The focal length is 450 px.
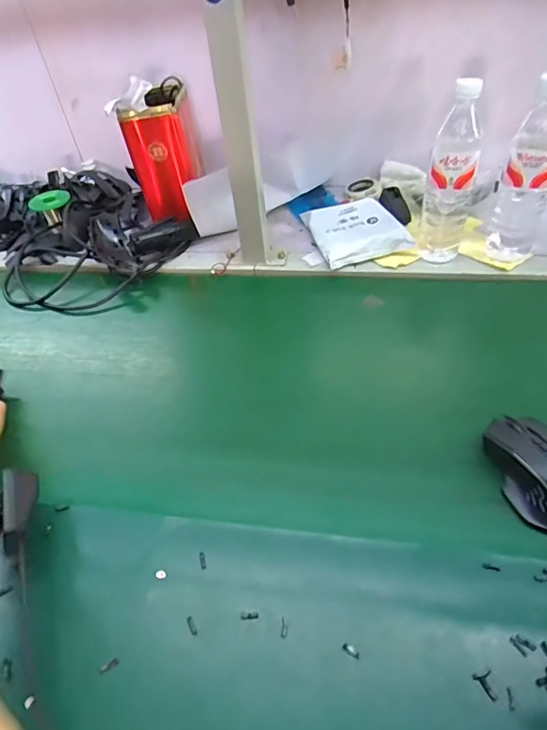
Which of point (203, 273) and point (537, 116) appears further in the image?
point (203, 273)

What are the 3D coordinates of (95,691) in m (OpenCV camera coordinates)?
(-0.131, 0.240, 0.333)

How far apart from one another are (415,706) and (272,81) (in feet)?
2.683

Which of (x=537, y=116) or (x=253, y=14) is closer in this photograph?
(x=537, y=116)

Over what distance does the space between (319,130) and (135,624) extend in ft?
2.531

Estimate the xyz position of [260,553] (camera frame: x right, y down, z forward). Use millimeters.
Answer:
(-12, 162, 392)

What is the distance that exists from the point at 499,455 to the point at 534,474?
0.036 meters

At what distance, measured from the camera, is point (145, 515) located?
1.411ft

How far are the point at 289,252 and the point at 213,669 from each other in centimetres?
56.1

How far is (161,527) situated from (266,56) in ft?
2.324

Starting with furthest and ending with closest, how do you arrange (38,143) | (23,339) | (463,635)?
(38,143)
(23,339)
(463,635)

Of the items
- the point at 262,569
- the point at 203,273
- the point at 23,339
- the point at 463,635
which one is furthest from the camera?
the point at 203,273

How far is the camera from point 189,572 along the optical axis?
1.263 ft

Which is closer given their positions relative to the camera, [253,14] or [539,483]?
[539,483]

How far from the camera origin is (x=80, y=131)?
887 millimetres

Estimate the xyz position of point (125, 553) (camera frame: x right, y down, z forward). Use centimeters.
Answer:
(-13.3, 16.8, 40.5)

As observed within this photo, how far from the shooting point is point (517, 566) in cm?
37.0

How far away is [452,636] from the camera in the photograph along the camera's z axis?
1.107 feet

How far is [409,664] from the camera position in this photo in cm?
32.7

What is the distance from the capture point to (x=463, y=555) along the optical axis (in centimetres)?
38.0

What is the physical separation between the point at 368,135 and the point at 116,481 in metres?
0.707

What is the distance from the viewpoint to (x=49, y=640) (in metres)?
0.361

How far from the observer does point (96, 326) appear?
65.2cm
